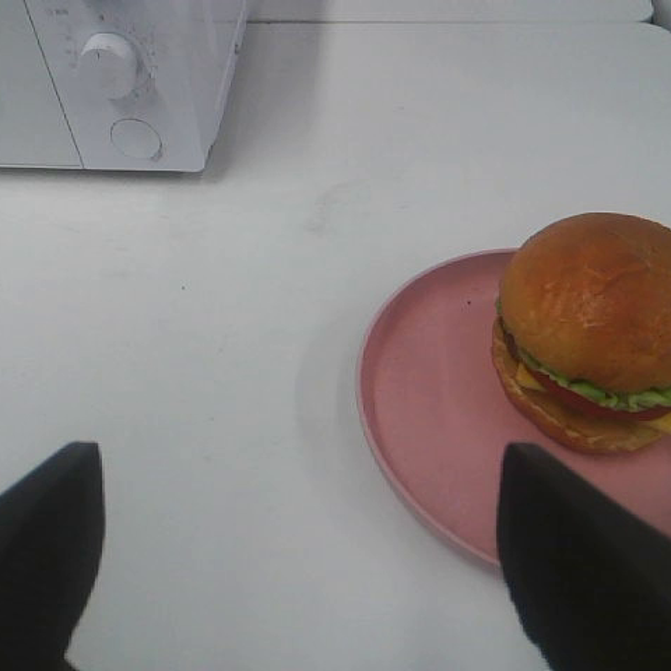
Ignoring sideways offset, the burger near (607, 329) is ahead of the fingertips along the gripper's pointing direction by 19.2 centimeters.
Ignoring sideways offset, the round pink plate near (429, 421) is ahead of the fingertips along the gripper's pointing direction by 24.0 centimeters.
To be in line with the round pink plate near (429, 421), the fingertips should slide 7.6 centimeters right.
